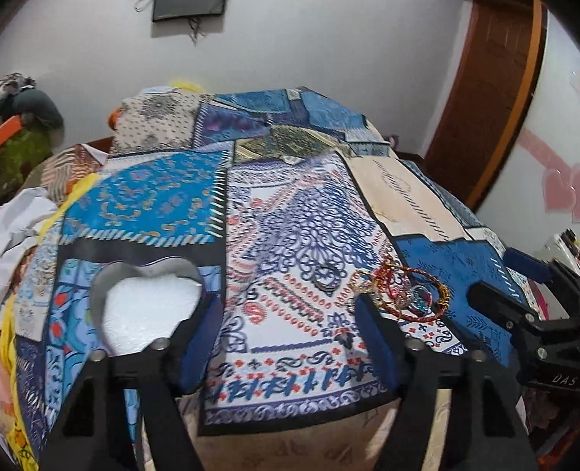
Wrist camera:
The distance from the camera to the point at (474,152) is 133 cm.
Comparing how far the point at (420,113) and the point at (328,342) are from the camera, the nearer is the point at (328,342).
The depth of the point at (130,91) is 96 cm.
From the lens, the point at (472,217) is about 31 cm away.
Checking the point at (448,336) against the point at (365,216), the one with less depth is the point at (448,336).
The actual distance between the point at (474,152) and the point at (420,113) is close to 61 cm.
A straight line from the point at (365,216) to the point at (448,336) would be 15 cm long.
